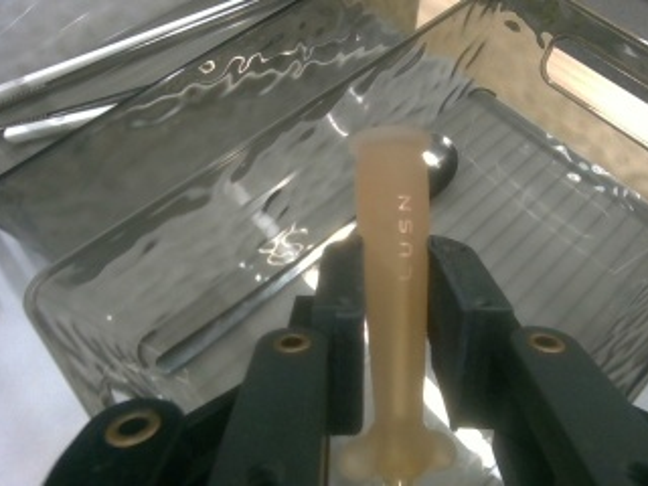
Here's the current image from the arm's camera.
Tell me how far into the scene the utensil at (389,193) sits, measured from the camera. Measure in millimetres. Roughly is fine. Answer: 83 millimeters
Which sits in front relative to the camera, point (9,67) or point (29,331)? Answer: point (29,331)
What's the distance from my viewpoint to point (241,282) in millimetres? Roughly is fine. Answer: 224 millimeters
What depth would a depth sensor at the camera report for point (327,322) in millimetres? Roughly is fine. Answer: 71 millimeters
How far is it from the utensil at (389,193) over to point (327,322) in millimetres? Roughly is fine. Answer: 28 millimeters
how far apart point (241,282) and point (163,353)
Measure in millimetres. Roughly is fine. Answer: 48 millimeters
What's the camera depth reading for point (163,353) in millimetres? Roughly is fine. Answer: 211 millimeters
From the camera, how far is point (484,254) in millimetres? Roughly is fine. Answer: 226 millimeters
